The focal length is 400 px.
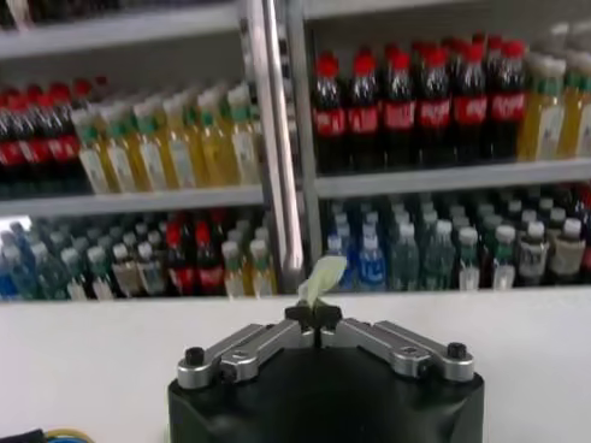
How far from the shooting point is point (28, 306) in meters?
0.399

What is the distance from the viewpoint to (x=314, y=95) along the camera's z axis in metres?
0.820

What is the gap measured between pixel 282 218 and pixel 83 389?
52.9 centimetres

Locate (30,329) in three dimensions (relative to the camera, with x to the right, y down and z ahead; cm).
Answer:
(-24.1, 9.8, 36.4)

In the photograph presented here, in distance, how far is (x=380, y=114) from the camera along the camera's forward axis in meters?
0.820

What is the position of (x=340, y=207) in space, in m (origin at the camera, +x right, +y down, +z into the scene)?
(0.122, -0.038, 1.088)

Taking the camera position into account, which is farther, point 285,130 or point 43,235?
point 43,235

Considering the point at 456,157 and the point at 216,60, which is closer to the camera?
the point at 456,157

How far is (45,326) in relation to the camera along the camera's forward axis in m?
0.365

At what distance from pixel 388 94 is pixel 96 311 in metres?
0.657

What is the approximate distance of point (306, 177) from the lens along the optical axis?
0.842 metres

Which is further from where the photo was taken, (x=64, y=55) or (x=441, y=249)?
(x=64, y=55)

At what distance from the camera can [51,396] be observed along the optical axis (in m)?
0.288

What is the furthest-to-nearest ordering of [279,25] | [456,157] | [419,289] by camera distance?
[419,289] → [456,157] → [279,25]

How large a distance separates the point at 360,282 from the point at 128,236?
2.021 ft

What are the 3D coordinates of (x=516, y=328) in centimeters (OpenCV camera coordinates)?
(16.6, 8.0, 29.4)

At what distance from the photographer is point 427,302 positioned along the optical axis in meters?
0.333

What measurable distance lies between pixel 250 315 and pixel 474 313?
0.605ft

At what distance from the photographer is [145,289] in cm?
103.2

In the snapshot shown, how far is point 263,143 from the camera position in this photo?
2.422 ft

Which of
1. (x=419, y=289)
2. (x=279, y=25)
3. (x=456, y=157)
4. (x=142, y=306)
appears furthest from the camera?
(x=419, y=289)

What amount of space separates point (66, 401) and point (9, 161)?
0.868 m

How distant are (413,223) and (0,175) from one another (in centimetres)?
100.3
